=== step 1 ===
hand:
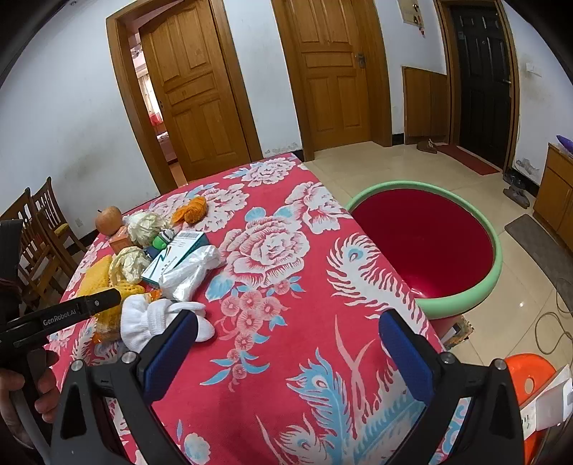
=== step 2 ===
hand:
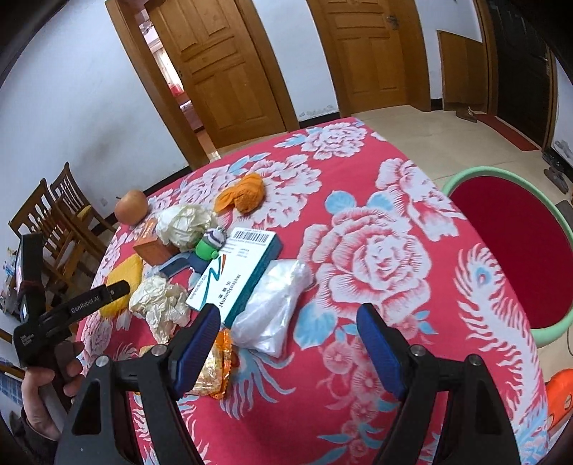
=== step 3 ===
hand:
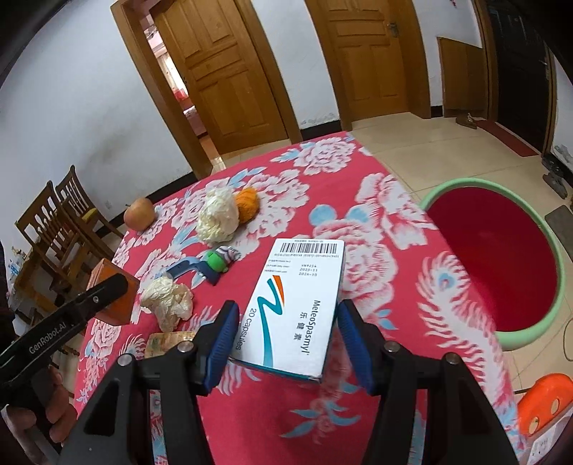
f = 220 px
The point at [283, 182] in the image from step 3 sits 33cm from the camera.
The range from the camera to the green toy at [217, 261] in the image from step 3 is 23cm.
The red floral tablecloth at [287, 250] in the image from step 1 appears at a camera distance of 24cm.
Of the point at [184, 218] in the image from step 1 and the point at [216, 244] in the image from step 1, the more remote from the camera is the point at [184, 218] in the image from step 1.
